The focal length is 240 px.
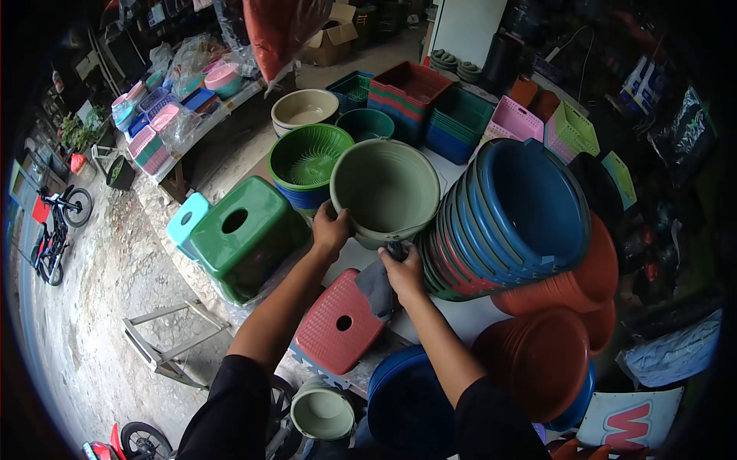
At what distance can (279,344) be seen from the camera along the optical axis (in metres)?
0.309

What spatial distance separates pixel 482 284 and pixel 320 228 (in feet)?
1.186

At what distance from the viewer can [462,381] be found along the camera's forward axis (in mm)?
301

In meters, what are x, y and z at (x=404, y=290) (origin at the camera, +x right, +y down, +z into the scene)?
(0.059, 0.099, 0.395)

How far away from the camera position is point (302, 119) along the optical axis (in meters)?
1.077

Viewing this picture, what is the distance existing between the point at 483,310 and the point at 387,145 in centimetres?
77.2

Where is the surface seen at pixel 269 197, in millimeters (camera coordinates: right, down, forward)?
(-216, -76, 470)

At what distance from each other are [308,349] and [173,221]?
2.542 feet

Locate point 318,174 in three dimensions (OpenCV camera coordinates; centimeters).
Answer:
(-20.0, -22.8, 89.1)

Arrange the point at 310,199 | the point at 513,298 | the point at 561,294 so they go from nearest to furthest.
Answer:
1. the point at 561,294
2. the point at 513,298
3. the point at 310,199

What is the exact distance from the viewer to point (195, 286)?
4.138 ft

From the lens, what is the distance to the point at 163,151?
113.0 cm

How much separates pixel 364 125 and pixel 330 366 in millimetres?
1023

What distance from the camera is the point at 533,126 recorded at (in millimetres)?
954

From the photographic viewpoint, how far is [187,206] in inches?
30.42

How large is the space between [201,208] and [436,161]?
1162 mm

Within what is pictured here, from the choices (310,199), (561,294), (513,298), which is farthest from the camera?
(310,199)

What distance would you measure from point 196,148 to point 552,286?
8.123 ft

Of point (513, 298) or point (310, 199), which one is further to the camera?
point (310, 199)

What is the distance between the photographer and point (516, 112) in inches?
37.59

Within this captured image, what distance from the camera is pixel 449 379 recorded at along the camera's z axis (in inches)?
12.46

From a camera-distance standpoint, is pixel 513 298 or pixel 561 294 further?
pixel 513 298
